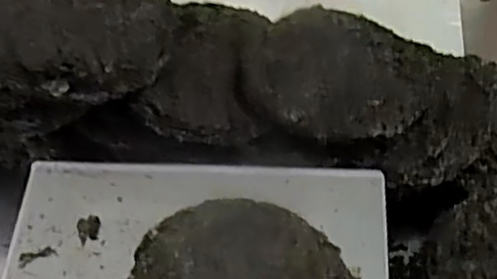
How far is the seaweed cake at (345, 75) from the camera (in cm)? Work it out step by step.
Opposite edges: (242, 74), (424, 74)
Actual span ≈ 19.6 cm
Apparent span = 424 - 242 = 182 px
Focal length ≈ 650 px
Distance from the camera = focal length × actual span / apparent span = 650 × 19.6 / 182 = 70.0 cm
